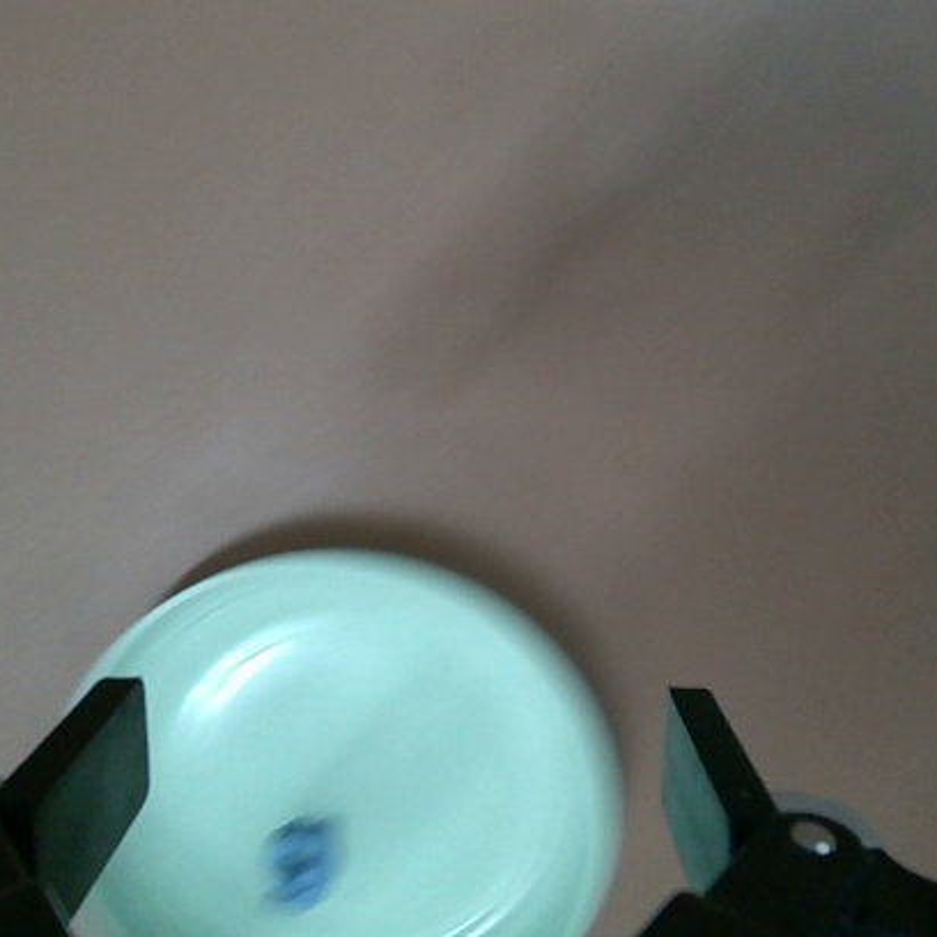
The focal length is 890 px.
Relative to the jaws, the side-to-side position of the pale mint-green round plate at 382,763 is 2.1cm to the left.
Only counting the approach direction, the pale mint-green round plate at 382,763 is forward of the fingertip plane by 16.3cm.
